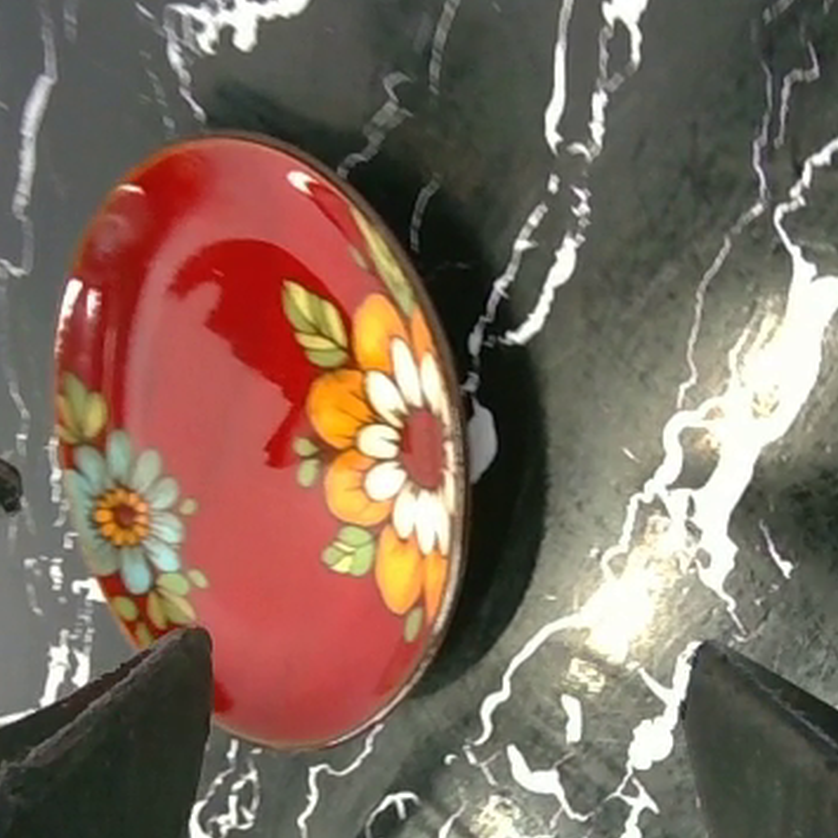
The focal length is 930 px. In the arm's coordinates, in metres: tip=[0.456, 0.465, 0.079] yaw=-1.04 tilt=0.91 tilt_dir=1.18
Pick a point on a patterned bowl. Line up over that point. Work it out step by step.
Patterned bowl: at (260, 428)
Where the gripper would land: (621, 579)
Gap right in the image ≈ -0.103 m
Gap up in the image ≈ 0.028 m
Image right, in the arm's axes = (cos(yaw), sin(yaw)) = (cos(-1.04), sin(-1.04)) = (0.506, -0.862)
Image up, in the arm's axes = (-sin(yaw), cos(yaw)) = (0.862, 0.506)
Move = gap right × image right + gap up × image up = -0.103 × (0.506, -0.862) + 0.028 × (0.862, 0.506) = (-0.028, 0.103) m
Target = tip + move = (0.456, 0.465) + (-0.028, 0.103) = (0.428, 0.568) m
Length of the move = √((-0.028)² + 0.103²) = 0.107 m
Already lined up (within 0.02 m)? 0.107 ≥ 0.02, so no
